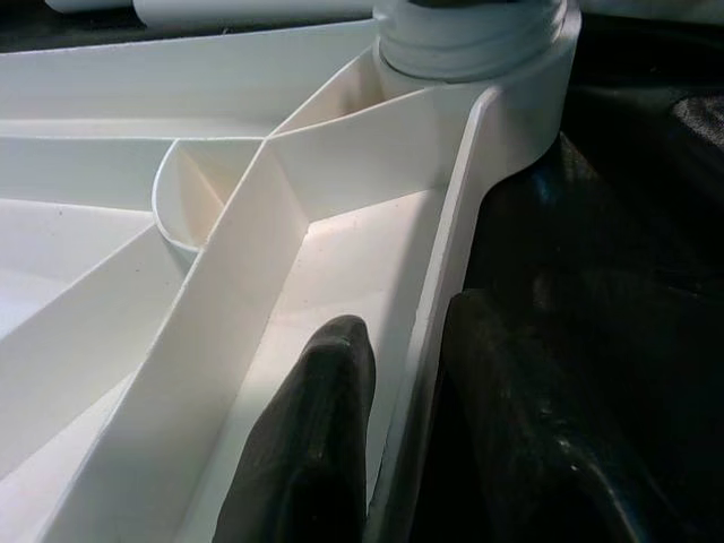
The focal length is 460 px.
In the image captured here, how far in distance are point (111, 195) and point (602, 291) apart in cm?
19.6

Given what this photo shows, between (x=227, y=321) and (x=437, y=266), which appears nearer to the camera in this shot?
(x=437, y=266)

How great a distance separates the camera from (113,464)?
9.8 cm

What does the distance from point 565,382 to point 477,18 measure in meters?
0.105

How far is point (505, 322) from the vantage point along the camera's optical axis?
7.7 centimetres

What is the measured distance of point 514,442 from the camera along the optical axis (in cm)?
6.1

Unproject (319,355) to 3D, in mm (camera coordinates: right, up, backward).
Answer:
(-8, -14, -75)

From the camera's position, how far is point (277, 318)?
5.88 inches

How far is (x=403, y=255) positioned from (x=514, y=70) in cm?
6.4

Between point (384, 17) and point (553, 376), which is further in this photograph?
point (384, 17)

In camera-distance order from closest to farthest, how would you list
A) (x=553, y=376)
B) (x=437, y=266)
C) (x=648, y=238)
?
(x=553, y=376), (x=437, y=266), (x=648, y=238)

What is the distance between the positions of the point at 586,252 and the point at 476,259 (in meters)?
0.032

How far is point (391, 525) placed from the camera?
0.247ft

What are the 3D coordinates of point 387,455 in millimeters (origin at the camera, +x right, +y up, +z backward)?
(3, -33, -80)

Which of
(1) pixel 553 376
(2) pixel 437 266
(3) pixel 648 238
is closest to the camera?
(1) pixel 553 376

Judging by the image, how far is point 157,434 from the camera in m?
0.109

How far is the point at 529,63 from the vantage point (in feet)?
0.433

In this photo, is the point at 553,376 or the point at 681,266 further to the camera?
the point at 681,266

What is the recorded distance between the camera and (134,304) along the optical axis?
0.149 meters

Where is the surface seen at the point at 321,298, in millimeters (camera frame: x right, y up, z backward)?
(-15, -9, -148)

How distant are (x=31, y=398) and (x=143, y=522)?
61 millimetres

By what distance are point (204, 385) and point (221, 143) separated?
3.34 inches

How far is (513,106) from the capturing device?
13.9 centimetres
